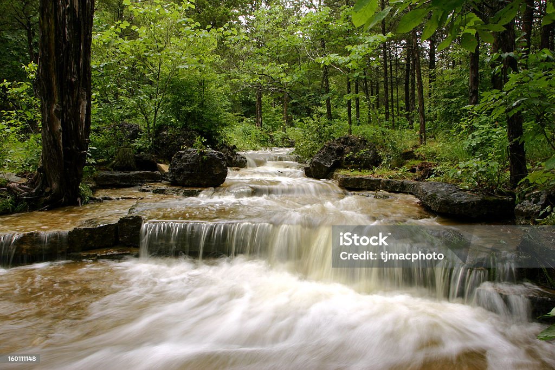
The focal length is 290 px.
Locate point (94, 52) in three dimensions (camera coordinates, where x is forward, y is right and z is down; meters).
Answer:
(8.09, -5.10, -3.68)

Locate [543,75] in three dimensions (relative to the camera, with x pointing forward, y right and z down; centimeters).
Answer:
(326, 297, -122)

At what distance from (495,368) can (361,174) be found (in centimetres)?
613

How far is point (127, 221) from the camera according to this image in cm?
470

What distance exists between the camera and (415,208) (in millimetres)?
5707

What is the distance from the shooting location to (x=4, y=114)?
336 inches

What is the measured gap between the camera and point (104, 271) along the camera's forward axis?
4082 mm

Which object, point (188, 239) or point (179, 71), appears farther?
point (179, 71)

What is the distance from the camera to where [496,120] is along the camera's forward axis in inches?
268

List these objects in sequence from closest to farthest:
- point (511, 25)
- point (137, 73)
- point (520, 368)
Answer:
point (520, 368), point (511, 25), point (137, 73)

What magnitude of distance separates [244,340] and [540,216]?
4217mm

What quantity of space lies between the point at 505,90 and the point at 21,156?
938cm

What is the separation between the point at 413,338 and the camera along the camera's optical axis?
9.12 ft

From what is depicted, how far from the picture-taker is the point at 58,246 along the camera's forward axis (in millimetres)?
4352

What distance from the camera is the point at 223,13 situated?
56.6 feet

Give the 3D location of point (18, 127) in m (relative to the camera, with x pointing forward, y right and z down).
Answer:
(7.38, -6.56, -1.46)

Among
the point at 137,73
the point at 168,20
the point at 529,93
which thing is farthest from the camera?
the point at 137,73

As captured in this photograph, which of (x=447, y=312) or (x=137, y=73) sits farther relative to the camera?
(x=137, y=73)

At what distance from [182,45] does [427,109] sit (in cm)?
1217

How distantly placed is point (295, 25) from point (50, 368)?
16.0 metres

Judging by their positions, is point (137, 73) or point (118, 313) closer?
point (118, 313)

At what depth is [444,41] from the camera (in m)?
1.46

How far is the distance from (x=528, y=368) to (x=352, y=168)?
6.73m
